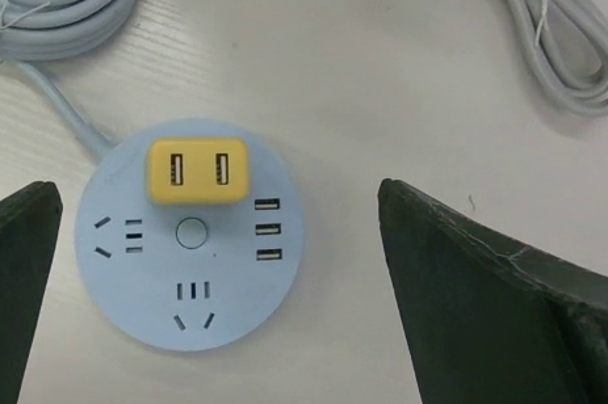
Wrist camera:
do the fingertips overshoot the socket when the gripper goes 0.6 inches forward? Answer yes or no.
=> No
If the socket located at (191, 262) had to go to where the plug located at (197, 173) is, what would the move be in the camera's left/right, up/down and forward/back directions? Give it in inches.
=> Right: 0.2 inches; up: 1.8 inches; back: 1.6 inches
